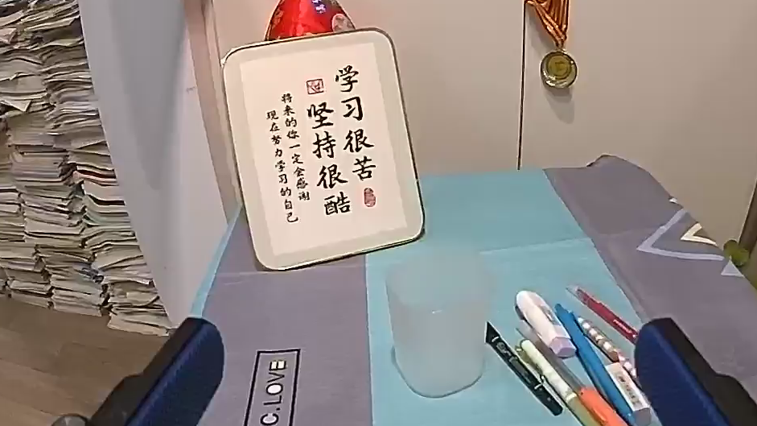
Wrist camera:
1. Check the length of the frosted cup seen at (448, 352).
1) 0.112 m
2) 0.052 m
1
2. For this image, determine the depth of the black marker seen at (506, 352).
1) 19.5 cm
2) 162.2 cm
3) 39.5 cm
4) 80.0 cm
3
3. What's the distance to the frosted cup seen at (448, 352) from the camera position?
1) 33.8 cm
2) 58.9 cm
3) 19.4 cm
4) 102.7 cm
1
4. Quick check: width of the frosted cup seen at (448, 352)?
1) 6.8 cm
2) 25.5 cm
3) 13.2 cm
1
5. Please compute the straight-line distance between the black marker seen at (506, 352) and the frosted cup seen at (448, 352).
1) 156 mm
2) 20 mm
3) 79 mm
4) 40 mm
3
